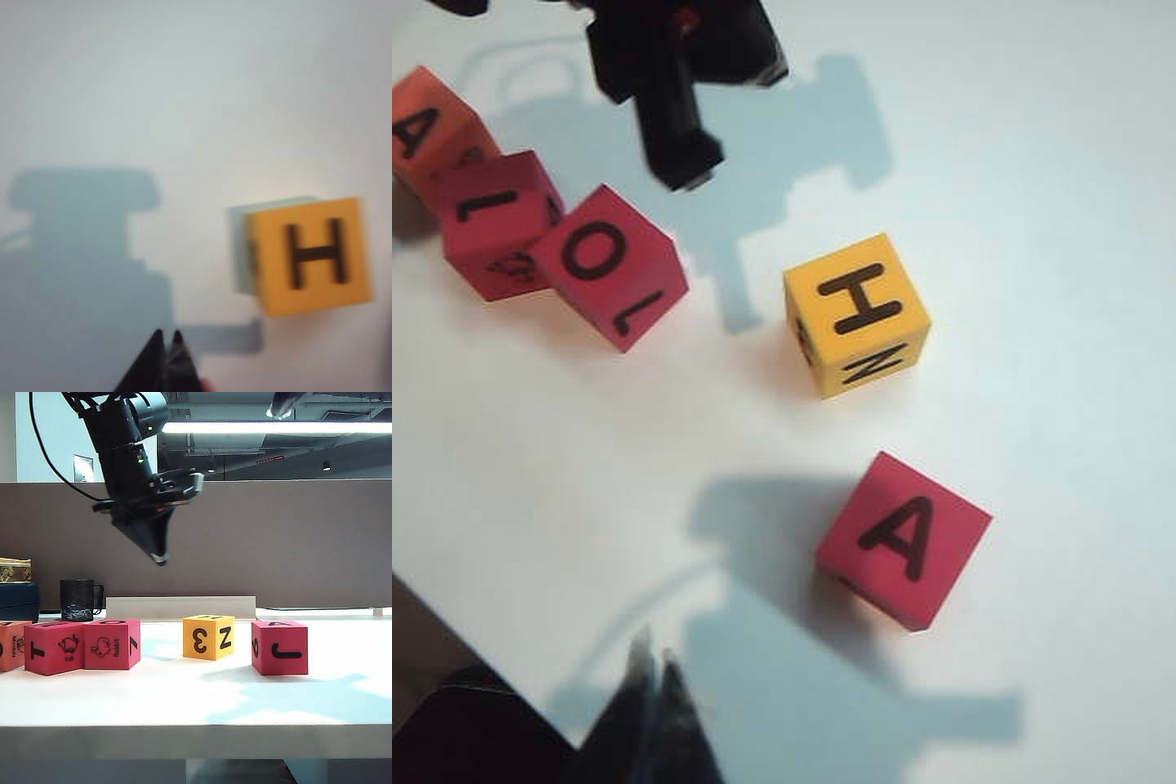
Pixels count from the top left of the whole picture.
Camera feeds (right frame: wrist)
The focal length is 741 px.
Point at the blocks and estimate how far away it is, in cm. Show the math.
Location: (587, 252)
Edge pixels: (567, 219), (662, 314)
Size in pixels = √((662 - 567)² + (314 - 219)²) = 134 px
Physical size ≈ 6.5 cm
Distance = focal length · physical size / size in pixels = 741 · 6.5 / 134 = 35.9 cm
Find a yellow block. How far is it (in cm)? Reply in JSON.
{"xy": [858, 314], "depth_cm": 32.5}
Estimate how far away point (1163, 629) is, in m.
0.317
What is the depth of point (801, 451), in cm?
35.9
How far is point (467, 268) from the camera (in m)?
0.370
